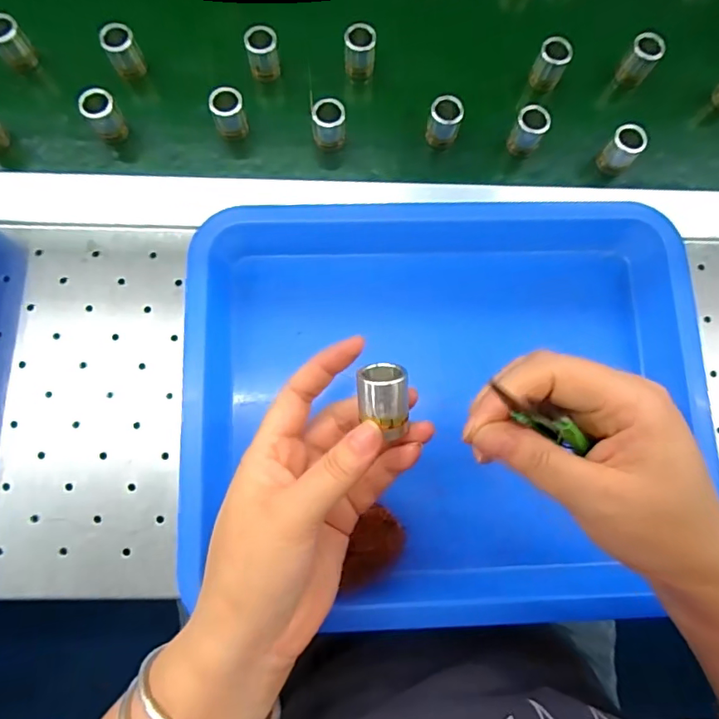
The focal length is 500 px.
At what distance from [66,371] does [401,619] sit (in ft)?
0.872

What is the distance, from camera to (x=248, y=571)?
0.652 feet

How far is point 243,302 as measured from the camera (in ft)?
1.092

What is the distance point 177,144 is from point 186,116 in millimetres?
24

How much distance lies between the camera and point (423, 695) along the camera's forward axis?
258 millimetres

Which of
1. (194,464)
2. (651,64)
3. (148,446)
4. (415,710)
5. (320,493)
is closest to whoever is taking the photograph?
(320,493)

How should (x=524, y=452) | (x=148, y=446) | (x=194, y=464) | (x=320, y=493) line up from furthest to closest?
(x=148, y=446), (x=194, y=464), (x=320, y=493), (x=524, y=452)

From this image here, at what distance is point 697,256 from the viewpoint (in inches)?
14.28

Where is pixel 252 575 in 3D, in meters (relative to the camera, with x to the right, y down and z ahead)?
(-0.043, 0.086, 0.198)

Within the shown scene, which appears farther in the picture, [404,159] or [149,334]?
[404,159]

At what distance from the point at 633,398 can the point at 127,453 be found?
293 mm

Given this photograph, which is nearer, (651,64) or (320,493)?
(320,493)

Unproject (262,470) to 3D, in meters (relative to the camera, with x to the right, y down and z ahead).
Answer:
(-0.044, 0.050, 0.225)

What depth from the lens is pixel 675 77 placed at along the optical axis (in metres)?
0.448

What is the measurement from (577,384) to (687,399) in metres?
0.184

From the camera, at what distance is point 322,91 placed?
0.404 metres

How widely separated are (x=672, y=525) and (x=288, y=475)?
153mm

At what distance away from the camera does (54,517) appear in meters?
0.313

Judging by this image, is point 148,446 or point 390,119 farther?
point 390,119

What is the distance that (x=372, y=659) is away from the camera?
0.338m

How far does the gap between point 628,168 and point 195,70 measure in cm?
33.6

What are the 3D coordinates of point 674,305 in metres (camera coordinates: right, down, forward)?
(0.206, -0.035, 0.323)

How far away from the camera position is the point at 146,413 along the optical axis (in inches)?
12.93
